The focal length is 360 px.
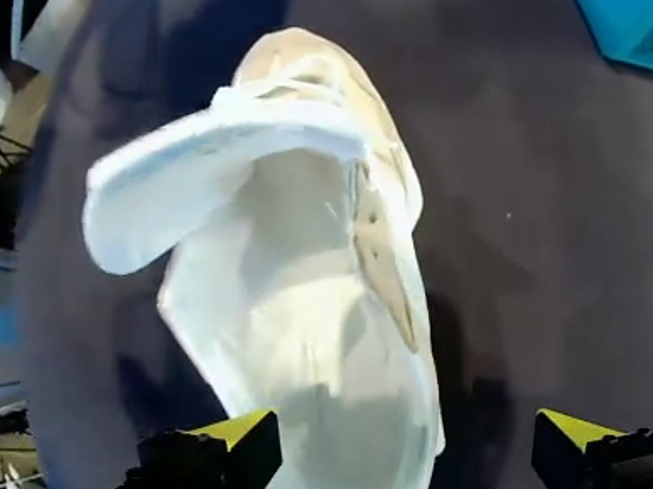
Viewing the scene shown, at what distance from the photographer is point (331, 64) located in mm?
164

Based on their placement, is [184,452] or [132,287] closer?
[184,452]

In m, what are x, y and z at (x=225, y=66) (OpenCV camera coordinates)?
(-0.095, -0.154, 0.275)

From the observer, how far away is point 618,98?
19.9cm

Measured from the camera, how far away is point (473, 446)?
184 mm

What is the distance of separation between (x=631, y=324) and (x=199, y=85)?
38.9 cm

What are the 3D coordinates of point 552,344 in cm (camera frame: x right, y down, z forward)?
(14.1, 6.2, 18.4)

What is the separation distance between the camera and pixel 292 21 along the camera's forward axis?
270mm

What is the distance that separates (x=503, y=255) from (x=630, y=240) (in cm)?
10.2

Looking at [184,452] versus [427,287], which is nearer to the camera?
[184,452]

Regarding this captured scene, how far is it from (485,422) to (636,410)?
12.2cm

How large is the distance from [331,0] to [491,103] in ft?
0.569

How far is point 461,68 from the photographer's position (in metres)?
0.229

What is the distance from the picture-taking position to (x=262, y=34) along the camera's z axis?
0.274 metres

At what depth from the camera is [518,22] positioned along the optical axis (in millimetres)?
227

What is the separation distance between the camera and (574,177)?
19.8cm

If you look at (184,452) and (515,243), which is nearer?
(184,452)

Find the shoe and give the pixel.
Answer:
[309,378]
